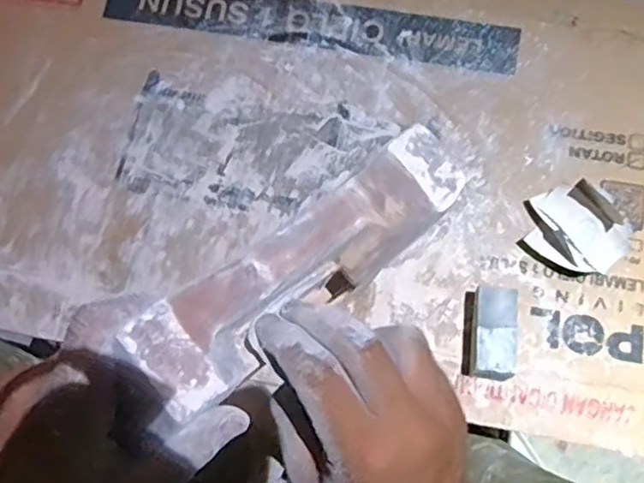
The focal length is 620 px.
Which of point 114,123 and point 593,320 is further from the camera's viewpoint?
point 114,123

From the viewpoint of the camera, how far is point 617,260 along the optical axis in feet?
2.16

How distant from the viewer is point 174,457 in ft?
0.89

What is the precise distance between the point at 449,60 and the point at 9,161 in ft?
1.76

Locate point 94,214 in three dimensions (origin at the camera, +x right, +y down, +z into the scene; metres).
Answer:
(-0.262, -0.031, 0.713)

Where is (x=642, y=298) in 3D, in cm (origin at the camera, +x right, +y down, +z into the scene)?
(33.7, 6.0, 65.1)

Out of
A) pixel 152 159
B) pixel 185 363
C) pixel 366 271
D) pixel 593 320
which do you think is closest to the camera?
pixel 185 363

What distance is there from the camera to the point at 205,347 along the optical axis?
0.24 meters

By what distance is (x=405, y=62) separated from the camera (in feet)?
2.42

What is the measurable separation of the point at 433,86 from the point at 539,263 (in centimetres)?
23.8

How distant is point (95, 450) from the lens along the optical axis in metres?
0.26

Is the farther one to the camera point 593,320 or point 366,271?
point 593,320

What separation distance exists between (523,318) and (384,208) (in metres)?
0.41

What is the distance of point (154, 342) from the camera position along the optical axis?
0.24m

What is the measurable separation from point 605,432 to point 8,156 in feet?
2.40

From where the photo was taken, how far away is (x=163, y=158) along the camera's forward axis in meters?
0.73

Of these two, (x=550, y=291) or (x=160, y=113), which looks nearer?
(x=550, y=291)

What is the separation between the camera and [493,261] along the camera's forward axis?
67.6cm

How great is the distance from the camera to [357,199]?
30.9 centimetres

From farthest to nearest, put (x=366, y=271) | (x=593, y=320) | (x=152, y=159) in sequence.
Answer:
(x=152, y=159) > (x=593, y=320) > (x=366, y=271)

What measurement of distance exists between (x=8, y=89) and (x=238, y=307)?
0.65 meters

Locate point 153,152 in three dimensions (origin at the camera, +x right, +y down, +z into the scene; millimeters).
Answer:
(-198, -105, 730)

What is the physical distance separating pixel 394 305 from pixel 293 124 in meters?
0.24
